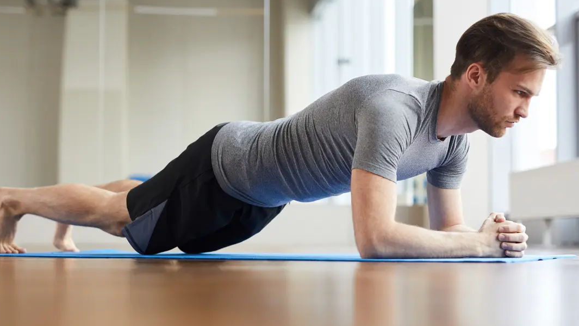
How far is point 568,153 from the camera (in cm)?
471

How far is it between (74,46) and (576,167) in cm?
383

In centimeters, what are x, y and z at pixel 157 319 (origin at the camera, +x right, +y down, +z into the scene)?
(-12, 15, 66)

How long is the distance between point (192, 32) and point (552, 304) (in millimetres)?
5147

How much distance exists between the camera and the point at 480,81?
1772 millimetres

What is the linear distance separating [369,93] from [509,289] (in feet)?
2.62

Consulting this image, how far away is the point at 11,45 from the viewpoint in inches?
222

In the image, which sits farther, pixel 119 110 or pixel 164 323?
pixel 119 110

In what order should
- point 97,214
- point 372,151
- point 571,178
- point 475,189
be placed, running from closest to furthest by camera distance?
point 372,151, point 97,214, point 571,178, point 475,189

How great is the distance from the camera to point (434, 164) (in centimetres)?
196

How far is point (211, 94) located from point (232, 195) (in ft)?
12.2

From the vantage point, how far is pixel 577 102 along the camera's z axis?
4.71 meters

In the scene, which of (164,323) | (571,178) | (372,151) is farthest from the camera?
(571,178)

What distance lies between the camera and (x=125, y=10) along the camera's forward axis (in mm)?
5695

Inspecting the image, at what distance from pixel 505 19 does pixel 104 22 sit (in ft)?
14.7

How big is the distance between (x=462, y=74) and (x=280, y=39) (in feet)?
13.5

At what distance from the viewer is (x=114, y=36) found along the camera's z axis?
5653 millimetres

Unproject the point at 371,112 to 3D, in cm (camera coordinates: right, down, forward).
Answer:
(19, -12, 165)

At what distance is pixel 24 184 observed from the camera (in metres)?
5.57

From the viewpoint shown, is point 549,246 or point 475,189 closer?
point 549,246

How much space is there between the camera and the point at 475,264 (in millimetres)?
1578

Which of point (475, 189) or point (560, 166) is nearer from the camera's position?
point (560, 166)

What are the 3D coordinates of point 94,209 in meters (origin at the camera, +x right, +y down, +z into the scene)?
(-0.60, 0.14, 2.19)
